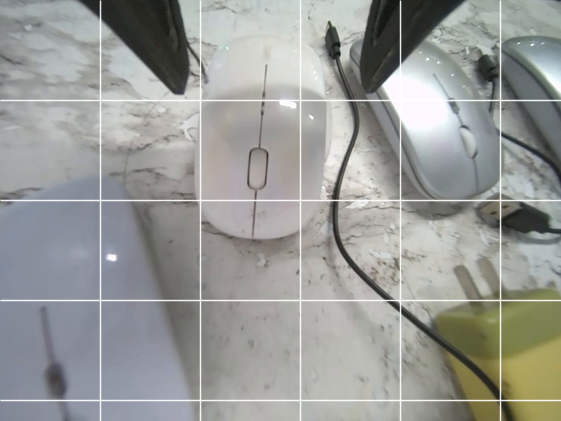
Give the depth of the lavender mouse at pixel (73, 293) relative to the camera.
3.0 in
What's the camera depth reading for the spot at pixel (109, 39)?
5.6 in
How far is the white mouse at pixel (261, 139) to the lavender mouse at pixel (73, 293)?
3.2 in
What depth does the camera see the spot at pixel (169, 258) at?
4.1 in
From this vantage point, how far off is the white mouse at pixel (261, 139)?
3.9 in
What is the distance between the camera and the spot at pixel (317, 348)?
3.8 in
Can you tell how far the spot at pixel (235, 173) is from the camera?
3.8 in
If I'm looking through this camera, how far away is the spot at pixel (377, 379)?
3.8 in
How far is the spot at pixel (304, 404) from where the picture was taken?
3.6 in
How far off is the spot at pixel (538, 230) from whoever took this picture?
4.8 in
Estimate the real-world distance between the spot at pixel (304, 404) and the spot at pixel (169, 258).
3.1 in
